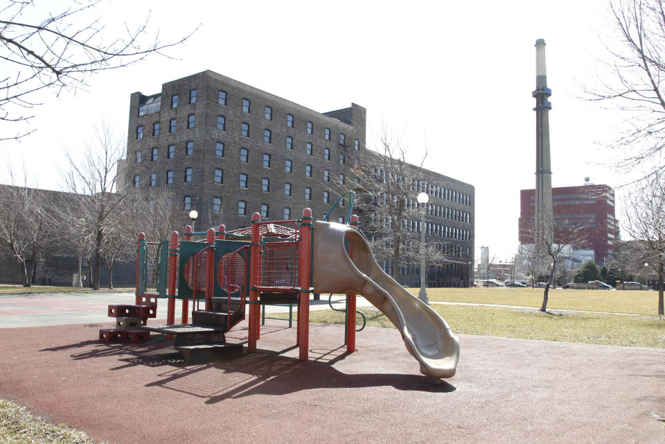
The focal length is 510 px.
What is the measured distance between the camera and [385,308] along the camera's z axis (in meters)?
8.71

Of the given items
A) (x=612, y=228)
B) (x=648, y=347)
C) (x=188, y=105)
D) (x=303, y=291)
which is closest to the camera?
(x=303, y=291)

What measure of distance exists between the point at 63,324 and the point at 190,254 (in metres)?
5.00

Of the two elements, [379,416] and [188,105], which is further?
[188,105]

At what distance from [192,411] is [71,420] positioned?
121 centimetres

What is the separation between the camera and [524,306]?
2719cm

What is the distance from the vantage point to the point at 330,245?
9.51 metres

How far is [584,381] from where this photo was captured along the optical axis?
25.3 ft

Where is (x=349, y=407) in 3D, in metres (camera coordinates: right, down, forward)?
(0.20, 2.21, 6.05)

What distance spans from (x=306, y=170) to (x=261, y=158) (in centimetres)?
655

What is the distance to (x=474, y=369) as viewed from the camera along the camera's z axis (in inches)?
341

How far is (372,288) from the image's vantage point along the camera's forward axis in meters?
8.97

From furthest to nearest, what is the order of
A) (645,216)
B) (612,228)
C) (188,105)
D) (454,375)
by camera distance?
1. (188,105)
2. (612,228)
3. (645,216)
4. (454,375)

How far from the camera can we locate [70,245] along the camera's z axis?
4372cm

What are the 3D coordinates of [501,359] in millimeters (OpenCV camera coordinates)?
(3241, 2618, 9695)

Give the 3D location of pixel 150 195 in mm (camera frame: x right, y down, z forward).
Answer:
(-15869, -2267, 44219)

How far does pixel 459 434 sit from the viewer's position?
5141 mm

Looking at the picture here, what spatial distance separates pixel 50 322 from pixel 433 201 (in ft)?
210

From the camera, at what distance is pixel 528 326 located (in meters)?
16.2

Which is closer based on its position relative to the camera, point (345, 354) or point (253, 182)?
point (345, 354)

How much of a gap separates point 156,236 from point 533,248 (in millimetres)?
44460

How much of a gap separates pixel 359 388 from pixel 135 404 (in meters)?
2.91
